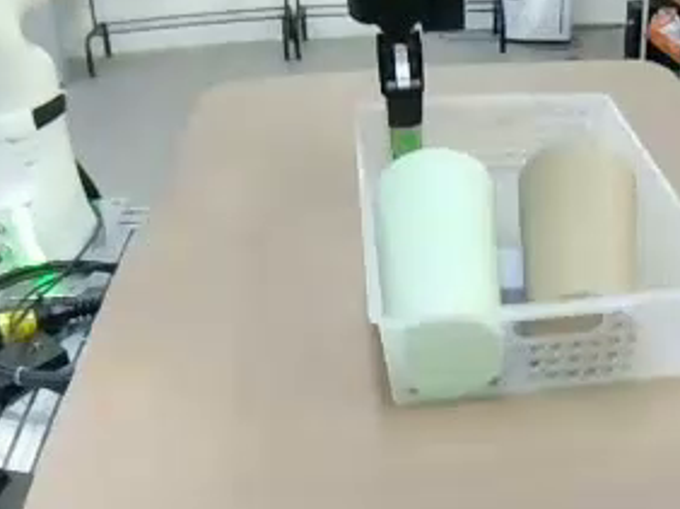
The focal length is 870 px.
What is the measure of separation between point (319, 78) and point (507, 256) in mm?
495

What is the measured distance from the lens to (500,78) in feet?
3.373

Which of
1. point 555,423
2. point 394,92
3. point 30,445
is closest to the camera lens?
point 555,423

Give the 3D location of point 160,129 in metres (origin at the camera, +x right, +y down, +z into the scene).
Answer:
(-0.690, -0.471, 3.277)

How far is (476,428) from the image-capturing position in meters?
0.490

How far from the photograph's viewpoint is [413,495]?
1.470ft

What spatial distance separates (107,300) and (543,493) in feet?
1.196

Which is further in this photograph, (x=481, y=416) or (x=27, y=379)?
(x=27, y=379)

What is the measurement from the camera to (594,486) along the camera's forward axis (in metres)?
0.438

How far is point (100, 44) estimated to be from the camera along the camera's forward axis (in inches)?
161.37

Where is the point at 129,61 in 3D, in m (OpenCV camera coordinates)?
(-1.042, -0.924, 4.127)

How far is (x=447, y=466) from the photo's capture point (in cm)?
46.4

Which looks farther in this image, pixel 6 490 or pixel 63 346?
pixel 63 346

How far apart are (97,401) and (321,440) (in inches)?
6.08

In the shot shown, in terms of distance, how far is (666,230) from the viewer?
1.830ft

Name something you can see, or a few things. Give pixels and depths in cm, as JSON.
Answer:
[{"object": "basket", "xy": [558, 350], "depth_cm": 48.8}]

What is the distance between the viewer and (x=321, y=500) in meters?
0.452

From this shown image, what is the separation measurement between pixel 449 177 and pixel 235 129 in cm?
43.0
